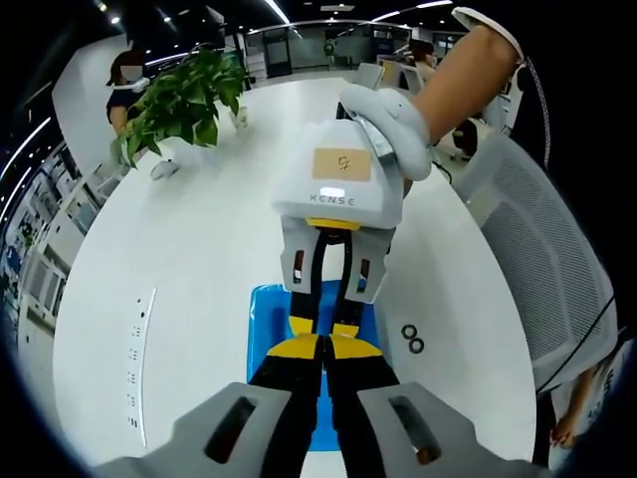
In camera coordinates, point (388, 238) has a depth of 5.8 inches.
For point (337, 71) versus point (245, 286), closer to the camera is point (245, 286).
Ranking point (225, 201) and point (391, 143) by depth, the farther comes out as point (225, 201).
